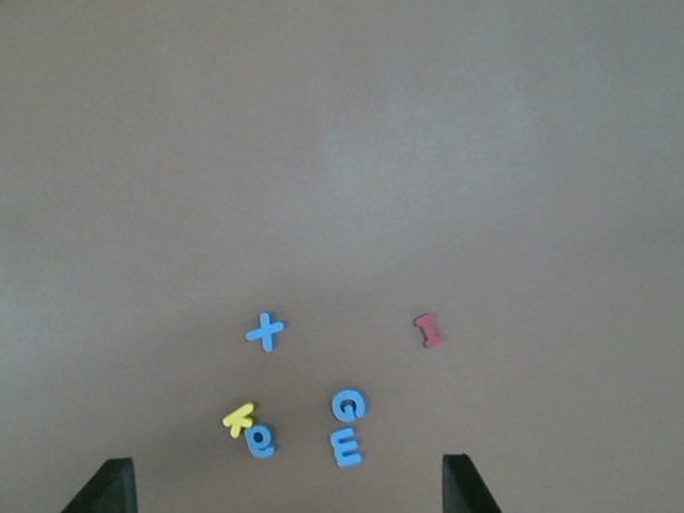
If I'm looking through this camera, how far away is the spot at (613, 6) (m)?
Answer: Looks like 0.502 meters.
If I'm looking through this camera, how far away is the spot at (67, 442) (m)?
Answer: Looks like 0.507 meters.
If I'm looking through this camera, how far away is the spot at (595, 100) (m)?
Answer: Looks like 0.504 meters.
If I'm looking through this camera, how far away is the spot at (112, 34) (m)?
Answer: Looks like 0.493 meters.
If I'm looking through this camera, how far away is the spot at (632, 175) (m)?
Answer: Looks like 0.508 meters.
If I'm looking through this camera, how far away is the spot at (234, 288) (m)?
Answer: Looks like 0.505 meters.
